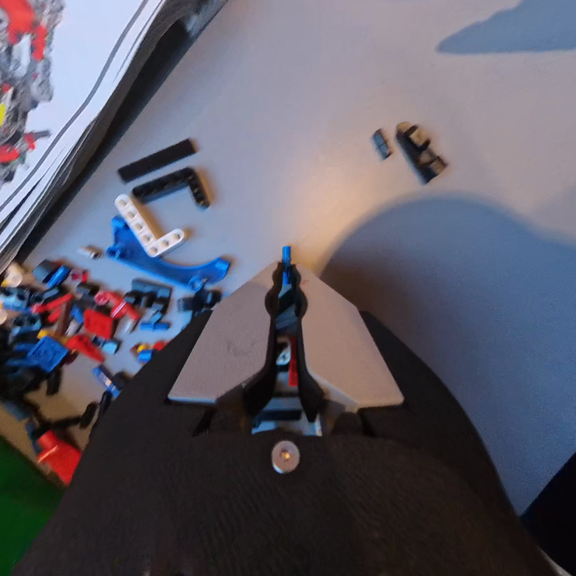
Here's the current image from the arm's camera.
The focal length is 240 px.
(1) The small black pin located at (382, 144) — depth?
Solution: About 14.6 centimetres from the camera.
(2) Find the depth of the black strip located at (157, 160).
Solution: 14.2 centimetres or so.
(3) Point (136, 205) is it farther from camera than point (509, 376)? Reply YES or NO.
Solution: NO.
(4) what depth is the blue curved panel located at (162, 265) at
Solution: Estimated at 14.6 centimetres.
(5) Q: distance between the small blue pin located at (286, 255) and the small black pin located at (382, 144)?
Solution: Roughly 8.8 centimetres in a straight line.
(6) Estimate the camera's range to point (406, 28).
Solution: That's 14.3 centimetres.
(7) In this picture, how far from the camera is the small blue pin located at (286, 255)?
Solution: The depth is 14.9 centimetres.
